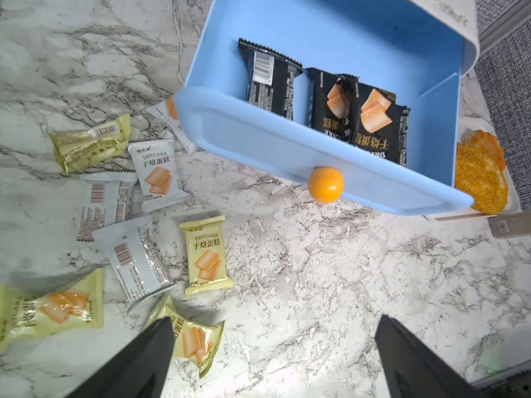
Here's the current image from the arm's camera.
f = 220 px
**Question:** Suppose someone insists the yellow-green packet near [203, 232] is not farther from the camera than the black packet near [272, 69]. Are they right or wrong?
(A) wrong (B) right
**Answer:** A

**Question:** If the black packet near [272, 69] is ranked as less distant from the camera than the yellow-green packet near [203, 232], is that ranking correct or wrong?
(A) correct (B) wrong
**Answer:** A

